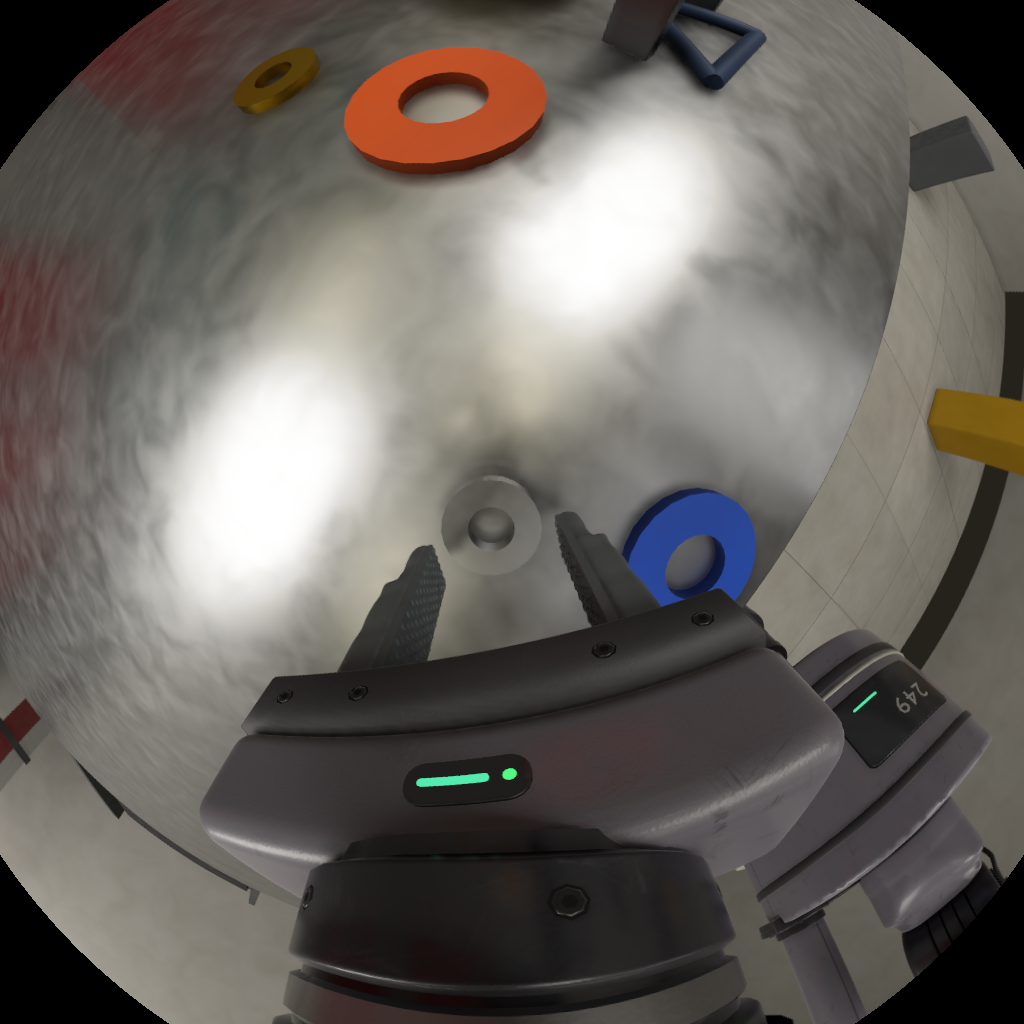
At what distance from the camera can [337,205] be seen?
155 millimetres

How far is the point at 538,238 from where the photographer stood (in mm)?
170

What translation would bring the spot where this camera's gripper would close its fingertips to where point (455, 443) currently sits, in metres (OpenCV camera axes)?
(-0.025, -0.058, 0.018)

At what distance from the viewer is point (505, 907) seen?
2.0 cm

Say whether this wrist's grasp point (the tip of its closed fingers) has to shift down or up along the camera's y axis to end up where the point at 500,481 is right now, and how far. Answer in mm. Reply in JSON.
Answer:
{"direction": "up", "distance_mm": 36}

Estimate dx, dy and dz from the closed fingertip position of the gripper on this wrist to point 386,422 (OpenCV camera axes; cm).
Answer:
(-6.4, -7.0, 1.3)

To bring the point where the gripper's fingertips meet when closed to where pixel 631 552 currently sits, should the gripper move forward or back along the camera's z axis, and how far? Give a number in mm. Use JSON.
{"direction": "forward", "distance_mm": 28}

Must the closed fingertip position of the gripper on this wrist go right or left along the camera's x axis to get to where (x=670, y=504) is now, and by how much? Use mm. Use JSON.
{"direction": "right", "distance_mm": 100}

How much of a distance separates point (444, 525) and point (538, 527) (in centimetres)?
5.2

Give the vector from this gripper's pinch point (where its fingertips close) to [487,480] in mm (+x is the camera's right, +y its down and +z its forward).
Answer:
(-6, -36, 12)

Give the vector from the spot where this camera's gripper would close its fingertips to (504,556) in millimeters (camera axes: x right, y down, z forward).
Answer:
(3, 6, 25)

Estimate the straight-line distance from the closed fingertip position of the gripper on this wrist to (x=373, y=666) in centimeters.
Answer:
10.0

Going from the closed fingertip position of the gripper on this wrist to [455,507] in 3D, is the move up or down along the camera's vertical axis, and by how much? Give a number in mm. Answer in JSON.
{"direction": "up", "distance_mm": 22}

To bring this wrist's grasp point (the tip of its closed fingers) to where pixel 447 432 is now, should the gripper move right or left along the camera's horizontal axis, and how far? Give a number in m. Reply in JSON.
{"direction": "left", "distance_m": 0.029}

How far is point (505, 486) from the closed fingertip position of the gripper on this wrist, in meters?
0.036

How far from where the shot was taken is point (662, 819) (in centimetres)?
3.1

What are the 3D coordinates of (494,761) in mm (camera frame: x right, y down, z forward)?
(-2, 35, 45)

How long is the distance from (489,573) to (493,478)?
0.055 meters

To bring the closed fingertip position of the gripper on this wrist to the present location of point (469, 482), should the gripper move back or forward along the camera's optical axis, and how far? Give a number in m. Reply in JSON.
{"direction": "forward", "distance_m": 0.020}
